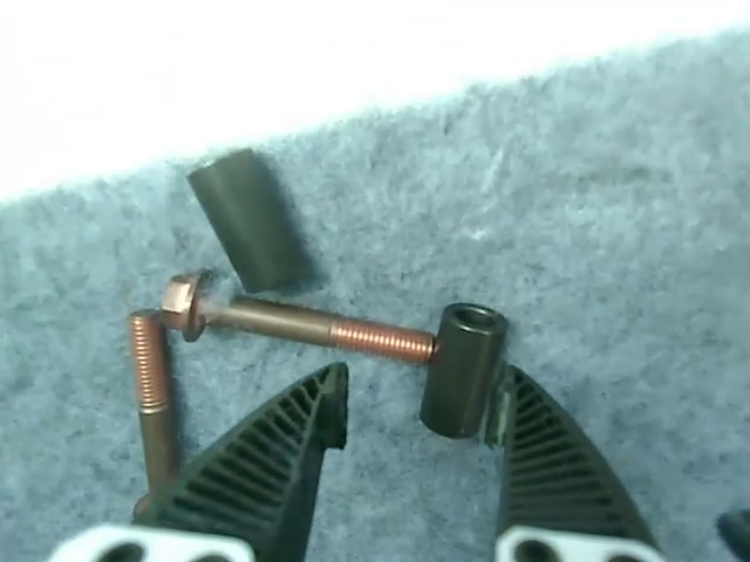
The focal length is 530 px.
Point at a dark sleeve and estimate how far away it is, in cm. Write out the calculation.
Location: (465, 369)
Endpoints: (444, 436), (480, 306)
Apparent size = √((480 - 444)² + (436 - 306)²) = 135 px
Physical size ≈ 3.7 cm
Depth = focal length · physical size / apparent size = 530 · 3.7 / 135 = 14.5 cm
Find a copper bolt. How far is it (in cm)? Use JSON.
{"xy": [318, 326], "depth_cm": 14.7}
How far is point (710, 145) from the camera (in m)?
0.127
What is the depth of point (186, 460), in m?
0.176
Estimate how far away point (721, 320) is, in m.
0.141
